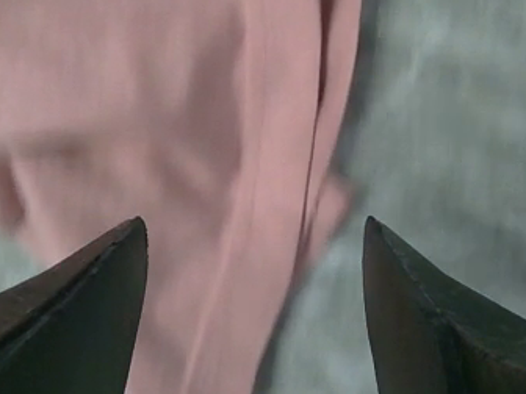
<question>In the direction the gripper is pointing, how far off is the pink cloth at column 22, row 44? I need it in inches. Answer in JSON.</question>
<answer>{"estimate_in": 2.8}</answer>
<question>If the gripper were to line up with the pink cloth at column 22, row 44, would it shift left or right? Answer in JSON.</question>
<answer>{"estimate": "left"}</answer>
